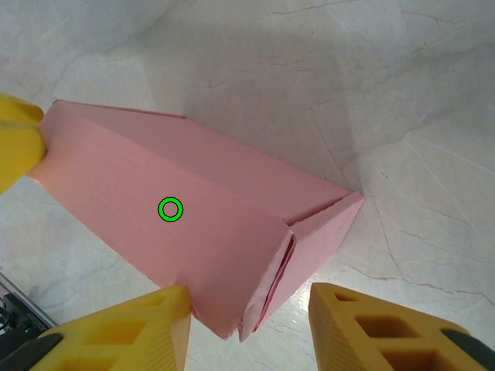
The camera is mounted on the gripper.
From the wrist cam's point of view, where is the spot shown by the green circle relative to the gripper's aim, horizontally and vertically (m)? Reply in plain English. Shift it 0.029 m to the left and 0.015 m up.
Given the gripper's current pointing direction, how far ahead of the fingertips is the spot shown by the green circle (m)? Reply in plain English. 0.029 m or so.
